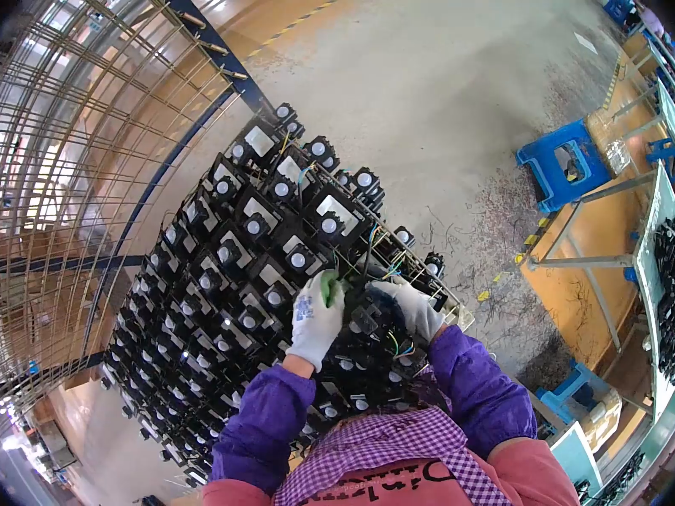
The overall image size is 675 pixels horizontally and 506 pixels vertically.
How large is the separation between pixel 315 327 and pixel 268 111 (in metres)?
0.464

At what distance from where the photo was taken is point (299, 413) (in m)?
0.323

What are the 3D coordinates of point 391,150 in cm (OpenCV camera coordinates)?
(27.3, -51.7, 122.2)

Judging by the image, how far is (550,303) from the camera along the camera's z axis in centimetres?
108.3

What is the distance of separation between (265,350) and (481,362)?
402mm

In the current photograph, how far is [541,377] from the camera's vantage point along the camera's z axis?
1.078 m

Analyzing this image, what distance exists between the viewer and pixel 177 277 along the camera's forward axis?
528mm

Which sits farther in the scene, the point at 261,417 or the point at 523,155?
the point at 523,155

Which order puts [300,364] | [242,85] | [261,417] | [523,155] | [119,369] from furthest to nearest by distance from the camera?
[523,155] → [119,369] → [242,85] → [300,364] → [261,417]

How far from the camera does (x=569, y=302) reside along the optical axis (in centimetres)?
105.2

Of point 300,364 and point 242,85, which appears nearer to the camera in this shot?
point 300,364

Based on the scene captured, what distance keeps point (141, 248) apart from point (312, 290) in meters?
1.867

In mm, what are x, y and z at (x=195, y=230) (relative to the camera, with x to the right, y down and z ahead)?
(-308, -50, 503)

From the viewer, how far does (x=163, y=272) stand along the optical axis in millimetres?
508

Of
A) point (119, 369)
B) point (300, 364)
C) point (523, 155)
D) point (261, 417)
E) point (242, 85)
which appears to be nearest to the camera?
point (261, 417)

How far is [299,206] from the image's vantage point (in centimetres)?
49.0

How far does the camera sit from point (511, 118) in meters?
1.190

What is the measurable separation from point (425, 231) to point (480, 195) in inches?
14.11

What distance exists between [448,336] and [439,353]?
0.030 m

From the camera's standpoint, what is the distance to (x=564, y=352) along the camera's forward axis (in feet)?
3.476

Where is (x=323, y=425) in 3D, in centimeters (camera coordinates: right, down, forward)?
(-2.9, 35.9, 45.4)

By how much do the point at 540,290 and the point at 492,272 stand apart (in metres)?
0.349
